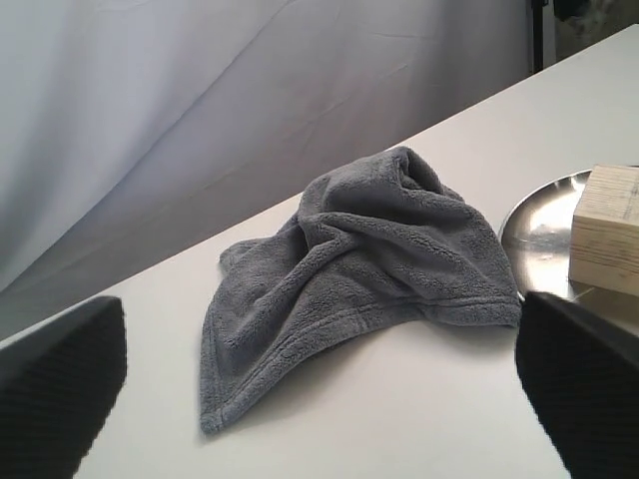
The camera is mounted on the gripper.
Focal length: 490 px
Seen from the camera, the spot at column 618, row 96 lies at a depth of 678 mm.
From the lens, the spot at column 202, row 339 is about 507 mm away.
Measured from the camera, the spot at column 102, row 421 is 104 mm away.
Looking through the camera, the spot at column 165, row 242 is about 1126 mm away.
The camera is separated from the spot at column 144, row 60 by 943 mm.
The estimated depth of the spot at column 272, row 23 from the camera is 1040 mm.
